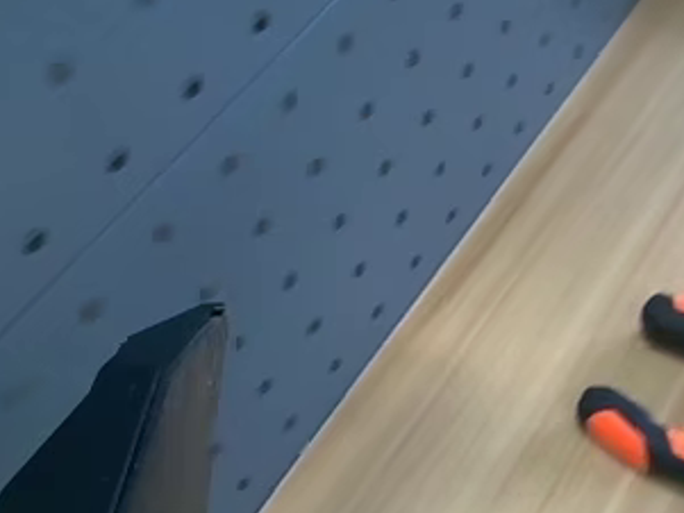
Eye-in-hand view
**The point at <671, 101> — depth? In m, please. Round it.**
0.35 meters

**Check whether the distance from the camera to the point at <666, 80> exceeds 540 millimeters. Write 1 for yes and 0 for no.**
0

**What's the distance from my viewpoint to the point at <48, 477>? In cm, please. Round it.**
9 centimeters

